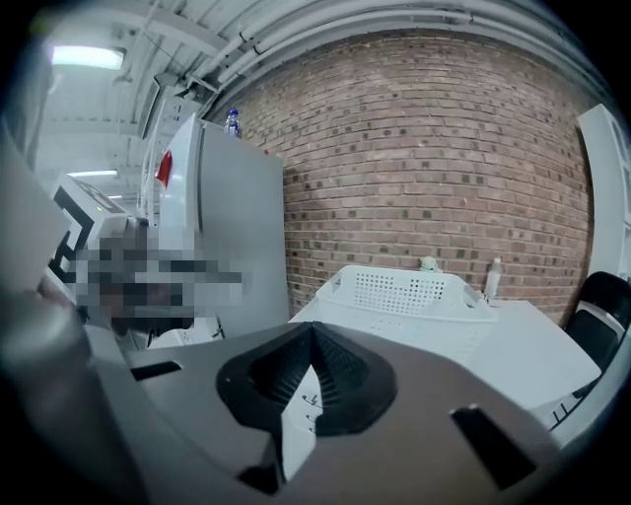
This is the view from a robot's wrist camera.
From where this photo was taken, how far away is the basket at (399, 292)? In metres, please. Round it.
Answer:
Approx. 0.43 m
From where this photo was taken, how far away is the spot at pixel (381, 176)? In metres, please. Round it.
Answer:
Approx. 0.65 m
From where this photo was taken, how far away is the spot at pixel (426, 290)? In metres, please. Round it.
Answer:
Approx. 0.39 m
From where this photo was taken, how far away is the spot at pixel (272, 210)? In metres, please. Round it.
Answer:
Approx. 0.78 m
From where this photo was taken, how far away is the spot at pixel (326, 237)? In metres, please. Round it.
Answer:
Approx. 0.84 m
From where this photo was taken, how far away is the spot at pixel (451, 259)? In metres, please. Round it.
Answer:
Approx. 0.57 m
